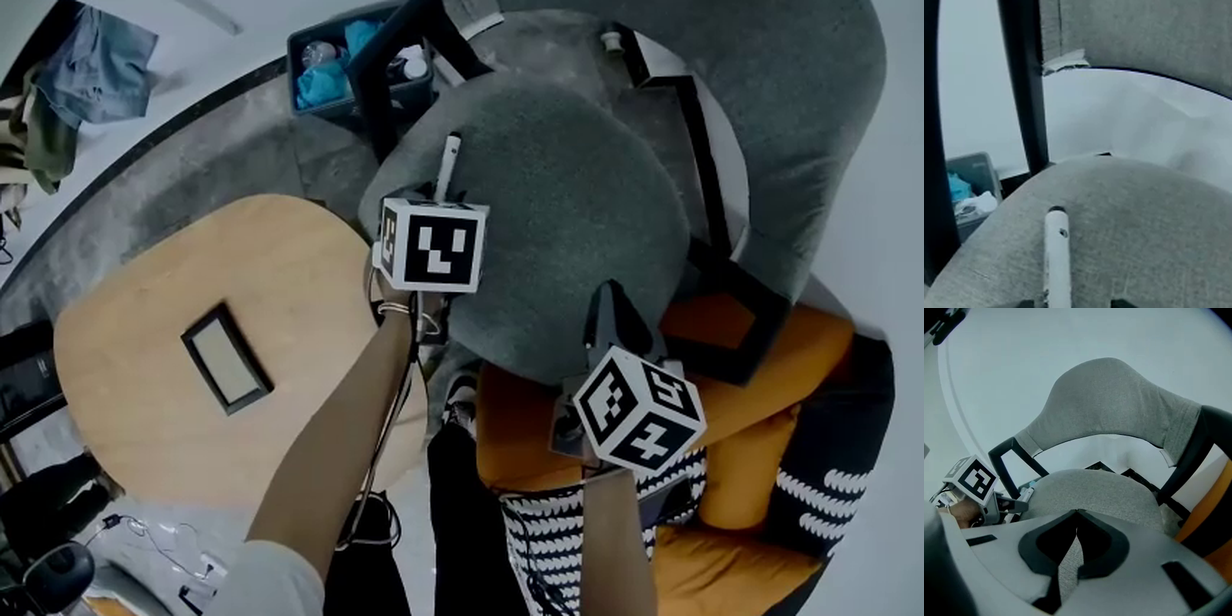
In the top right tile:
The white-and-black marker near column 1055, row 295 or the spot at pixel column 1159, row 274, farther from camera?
the spot at pixel column 1159, row 274
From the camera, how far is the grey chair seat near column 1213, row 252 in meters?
0.151 m
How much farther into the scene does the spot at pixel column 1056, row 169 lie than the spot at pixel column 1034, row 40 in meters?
0.053 m
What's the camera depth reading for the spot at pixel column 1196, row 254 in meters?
0.145 m
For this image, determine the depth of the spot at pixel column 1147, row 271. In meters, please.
0.127 m
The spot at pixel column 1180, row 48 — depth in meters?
0.249 m
